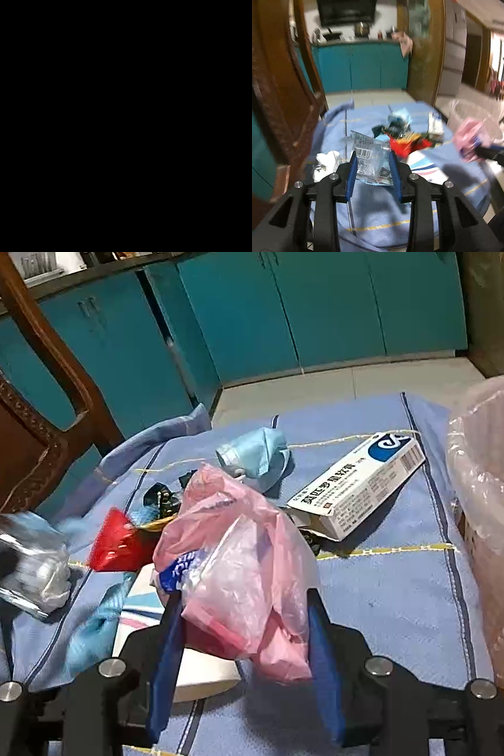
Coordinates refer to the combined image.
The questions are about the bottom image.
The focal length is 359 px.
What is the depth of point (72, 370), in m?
0.423
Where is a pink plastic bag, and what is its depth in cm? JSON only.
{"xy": [241, 563], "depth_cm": 11.4}
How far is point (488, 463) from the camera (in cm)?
27.0
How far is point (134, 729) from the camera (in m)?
0.061
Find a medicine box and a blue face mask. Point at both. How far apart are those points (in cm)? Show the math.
Medicine box: at (360, 481), depth ≈ 25.2 cm
Blue face mask: at (258, 455), depth ≈ 31.4 cm
Difference across the image ≈ 7.7 cm
Depth difference = 31.4 - 25.2 = 6.2 cm
Total distance = √(difference across the image² + depth difference²) = √(7.7² + 6.2²) = 9.9 cm
